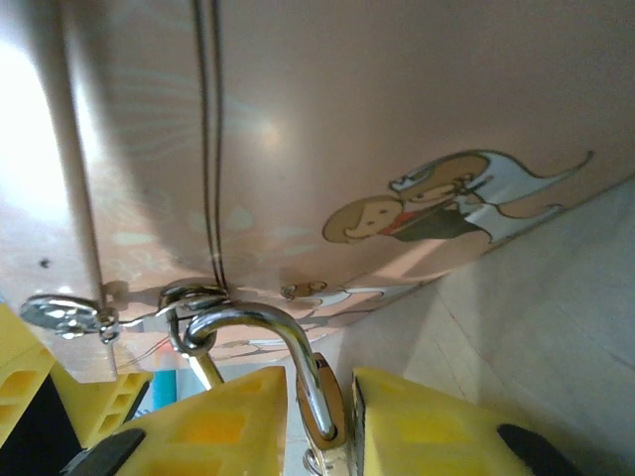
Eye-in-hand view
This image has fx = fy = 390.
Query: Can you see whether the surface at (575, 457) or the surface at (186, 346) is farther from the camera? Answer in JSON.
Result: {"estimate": "surface at (186, 346)"}
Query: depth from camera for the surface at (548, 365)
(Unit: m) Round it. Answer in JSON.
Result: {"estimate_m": 0.07}
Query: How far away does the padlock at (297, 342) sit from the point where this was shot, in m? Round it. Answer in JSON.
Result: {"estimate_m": 0.08}
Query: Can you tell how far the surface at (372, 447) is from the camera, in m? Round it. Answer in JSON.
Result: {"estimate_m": 0.06}
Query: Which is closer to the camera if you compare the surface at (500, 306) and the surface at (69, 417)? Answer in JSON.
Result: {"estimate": "surface at (500, 306)"}
